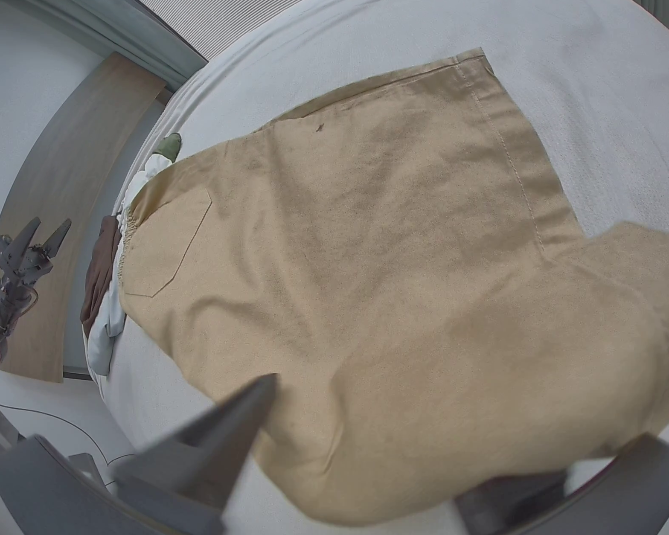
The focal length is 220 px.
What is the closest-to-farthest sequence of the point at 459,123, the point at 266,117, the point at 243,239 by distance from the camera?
the point at 459,123
the point at 243,239
the point at 266,117

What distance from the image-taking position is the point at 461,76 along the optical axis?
0.348ft

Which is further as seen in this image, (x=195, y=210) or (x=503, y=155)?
(x=195, y=210)

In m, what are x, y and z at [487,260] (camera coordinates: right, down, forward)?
(0.073, -0.003, 0.093)

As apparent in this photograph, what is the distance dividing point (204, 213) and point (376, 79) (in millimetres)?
196

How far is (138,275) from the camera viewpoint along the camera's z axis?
0.188 meters

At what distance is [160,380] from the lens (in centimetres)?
20.8

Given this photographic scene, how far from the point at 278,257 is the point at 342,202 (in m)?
0.054

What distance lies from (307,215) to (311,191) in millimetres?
17

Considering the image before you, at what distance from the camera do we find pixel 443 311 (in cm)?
9.8

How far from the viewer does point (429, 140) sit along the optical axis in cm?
12.0

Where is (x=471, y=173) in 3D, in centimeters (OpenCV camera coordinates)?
(7.6, -5.2, 10.5)

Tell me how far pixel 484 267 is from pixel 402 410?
77mm

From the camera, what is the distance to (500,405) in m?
0.071

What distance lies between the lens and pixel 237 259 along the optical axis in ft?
0.517

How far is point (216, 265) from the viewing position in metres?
0.162

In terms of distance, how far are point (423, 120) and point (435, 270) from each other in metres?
0.101

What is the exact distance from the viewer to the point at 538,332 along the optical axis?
0.073m

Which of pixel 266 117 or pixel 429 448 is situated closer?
pixel 429 448

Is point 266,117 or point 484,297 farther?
point 266,117

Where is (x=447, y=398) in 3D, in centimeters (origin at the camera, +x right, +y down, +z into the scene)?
(5.0, 5.8, 8.3)

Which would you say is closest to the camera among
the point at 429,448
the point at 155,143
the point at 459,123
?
the point at 429,448

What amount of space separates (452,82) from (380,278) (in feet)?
0.465
